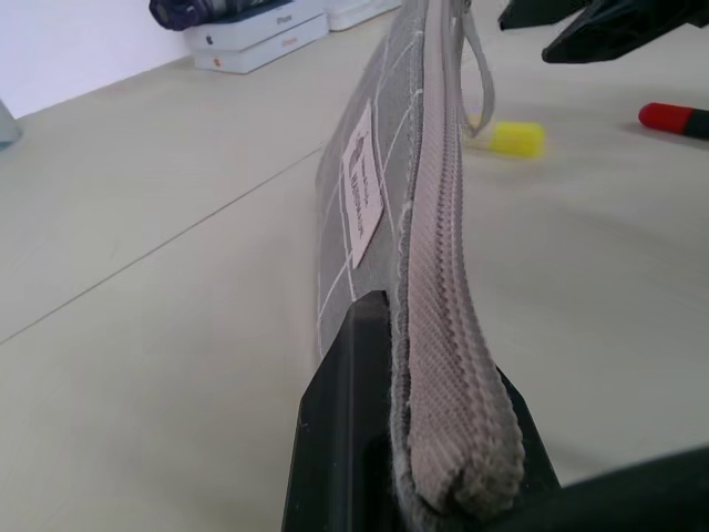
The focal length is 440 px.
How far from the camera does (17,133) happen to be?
47.4 cm

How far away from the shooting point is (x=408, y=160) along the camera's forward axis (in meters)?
0.100

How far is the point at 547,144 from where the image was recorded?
305 mm

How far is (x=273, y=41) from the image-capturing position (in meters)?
0.556

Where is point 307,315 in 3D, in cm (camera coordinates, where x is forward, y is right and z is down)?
(21.7, -2.3, 2.3)

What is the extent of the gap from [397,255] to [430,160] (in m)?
0.023

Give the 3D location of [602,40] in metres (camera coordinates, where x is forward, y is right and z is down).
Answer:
(0.188, 0.108, -0.099)

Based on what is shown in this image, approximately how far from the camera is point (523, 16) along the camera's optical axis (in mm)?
213

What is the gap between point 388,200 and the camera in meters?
0.112

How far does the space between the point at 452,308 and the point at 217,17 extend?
0.589 m

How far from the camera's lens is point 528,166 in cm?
28.6

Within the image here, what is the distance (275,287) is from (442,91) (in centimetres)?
15.8

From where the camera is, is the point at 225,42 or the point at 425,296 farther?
the point at 225,42

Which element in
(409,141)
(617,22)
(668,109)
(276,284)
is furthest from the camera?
(668,109)

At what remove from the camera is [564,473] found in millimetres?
140

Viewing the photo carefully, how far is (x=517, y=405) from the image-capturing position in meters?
0.063

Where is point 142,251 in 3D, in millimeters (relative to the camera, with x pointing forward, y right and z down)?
(282, -137, -11)

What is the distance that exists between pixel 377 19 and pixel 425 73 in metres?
0.660

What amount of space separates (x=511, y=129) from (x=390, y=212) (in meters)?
0.233

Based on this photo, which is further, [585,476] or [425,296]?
[585,476]

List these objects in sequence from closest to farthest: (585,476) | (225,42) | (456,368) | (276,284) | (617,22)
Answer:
(456,368) → (585,476) → (617,22) → (276,284) → (225,42)

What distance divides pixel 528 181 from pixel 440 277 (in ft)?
0.772

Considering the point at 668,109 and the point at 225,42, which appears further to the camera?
the point at 225,42
